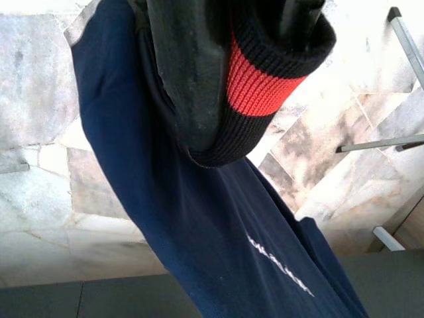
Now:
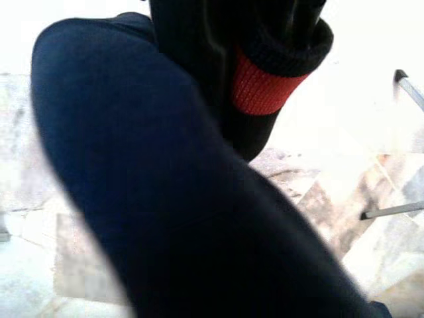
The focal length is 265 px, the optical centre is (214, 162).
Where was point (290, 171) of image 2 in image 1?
hidden
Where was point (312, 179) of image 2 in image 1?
[295, 117]
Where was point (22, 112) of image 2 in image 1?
[21, 55]
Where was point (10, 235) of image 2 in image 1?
[30, 165]
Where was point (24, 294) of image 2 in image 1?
[49, 211]
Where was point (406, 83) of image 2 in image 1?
[397, 23]
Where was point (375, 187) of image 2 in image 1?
[353, 124]
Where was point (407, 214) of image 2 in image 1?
[379, 148]
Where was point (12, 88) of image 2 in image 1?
[8, 31]
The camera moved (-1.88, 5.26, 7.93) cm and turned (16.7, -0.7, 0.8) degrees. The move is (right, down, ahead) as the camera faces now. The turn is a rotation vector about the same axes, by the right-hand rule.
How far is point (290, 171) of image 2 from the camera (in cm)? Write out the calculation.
In image 1: hidden, so can't triangulate
Depth by eye ~ 79.0 cm
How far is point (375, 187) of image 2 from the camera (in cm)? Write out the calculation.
In image 1: (353, 124)
Lens distortion: small
Corrected for the turn = (353, 124) rotated by (-16.7, 0.7, -0.8) degrees = (357, 200)
Parallax in x = 357 - 375 = -18 px
Pixels from centre = 357 - 214 = 143 px
Depth = (focal length * move right - pixels from centre * move ahead) / parallax = (265 * (-1.88) - 143 * 7.93) / (-18) = (-498.2 - 1133.99) / (-18) = -1632.19 / (-18) = 90.7 cm
